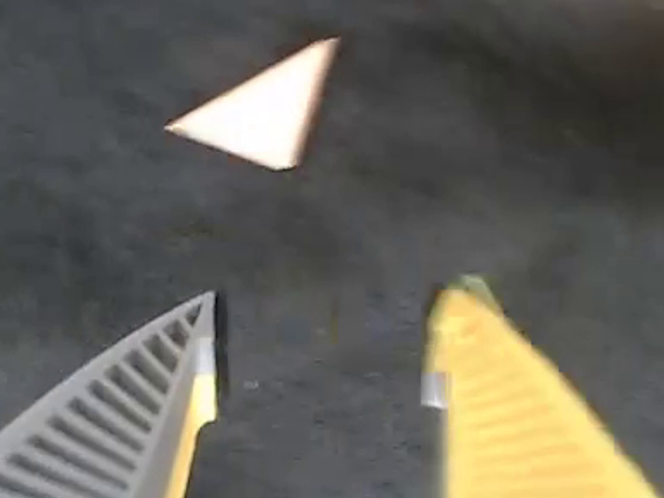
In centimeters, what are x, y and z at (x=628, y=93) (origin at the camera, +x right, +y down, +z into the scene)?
(7.6, -4.0, 20.4)

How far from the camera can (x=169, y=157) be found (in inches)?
9.23

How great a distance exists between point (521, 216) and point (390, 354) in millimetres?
62

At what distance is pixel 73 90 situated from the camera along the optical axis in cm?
23.0

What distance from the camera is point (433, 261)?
0.23 metres

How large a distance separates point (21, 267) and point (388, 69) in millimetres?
143

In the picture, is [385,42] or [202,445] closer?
[385,42]

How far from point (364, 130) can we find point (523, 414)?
0.422 ft

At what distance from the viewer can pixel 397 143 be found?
0.22m

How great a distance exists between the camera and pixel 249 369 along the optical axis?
26.4cm

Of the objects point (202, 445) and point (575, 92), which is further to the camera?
point (202, 445)

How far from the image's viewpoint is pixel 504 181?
22.0 cm

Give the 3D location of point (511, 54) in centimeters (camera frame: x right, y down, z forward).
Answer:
(4.7, -5.1, 20.5)

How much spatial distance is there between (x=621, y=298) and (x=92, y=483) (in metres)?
0.18

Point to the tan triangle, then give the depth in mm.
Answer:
(257,111), 223 mm

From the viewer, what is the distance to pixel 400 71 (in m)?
0.21

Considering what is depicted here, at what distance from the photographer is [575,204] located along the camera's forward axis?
0.720 ft
